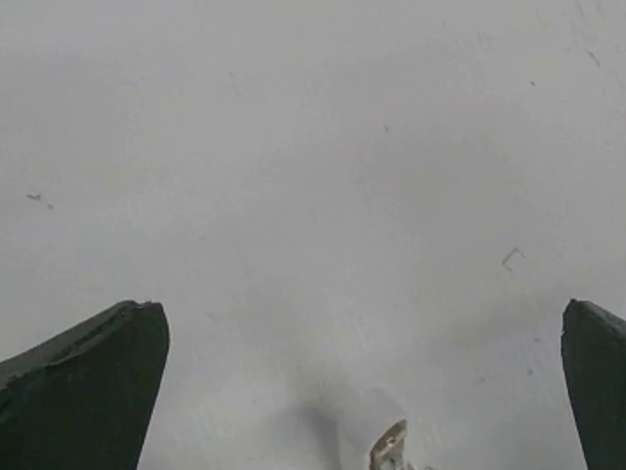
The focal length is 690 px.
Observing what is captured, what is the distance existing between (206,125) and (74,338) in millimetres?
228

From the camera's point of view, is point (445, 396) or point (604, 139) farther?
point (604, 139)

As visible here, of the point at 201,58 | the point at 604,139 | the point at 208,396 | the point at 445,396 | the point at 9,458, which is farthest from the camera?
the point at 604,139

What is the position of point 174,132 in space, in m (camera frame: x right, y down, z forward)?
(-0.065, -0.048, 0.331)

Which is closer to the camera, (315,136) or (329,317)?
(329,317)

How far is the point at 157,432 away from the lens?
0.943ft

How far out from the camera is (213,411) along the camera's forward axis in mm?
295

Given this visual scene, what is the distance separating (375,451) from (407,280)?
10.2 cm

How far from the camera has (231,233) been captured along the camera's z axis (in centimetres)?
32.1

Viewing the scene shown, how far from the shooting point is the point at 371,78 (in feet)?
1.20

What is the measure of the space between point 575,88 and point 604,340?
12.34 inches

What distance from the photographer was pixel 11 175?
30.8cm

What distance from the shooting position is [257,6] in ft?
1.20

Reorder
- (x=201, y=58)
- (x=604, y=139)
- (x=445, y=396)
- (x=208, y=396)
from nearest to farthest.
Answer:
1. (x=208, y=396)
2. (x=445, y=396)
3. (x=201, y=58)
4. (x=604, y=139)

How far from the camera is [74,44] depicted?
0.34 m

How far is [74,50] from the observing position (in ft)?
1.09

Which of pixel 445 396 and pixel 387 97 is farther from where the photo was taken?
pixel 387 97

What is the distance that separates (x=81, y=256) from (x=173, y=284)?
1.59 inches

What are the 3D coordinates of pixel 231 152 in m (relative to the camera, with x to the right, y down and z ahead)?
(-0.039, -0.040, 0.335)

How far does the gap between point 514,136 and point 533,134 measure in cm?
1.2

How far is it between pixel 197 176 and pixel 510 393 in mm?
181

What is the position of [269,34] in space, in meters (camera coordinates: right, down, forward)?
(-0.022, -0.104, 0.361)

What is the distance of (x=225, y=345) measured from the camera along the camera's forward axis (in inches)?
12.00
